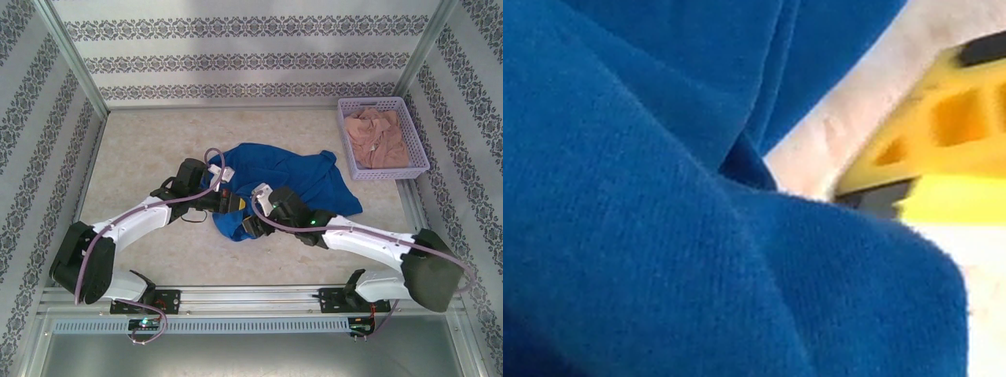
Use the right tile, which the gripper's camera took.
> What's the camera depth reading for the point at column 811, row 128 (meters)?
0.296 metres.
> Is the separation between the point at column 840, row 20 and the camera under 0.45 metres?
Yes.
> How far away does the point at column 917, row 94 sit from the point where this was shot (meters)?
0.144 metres.
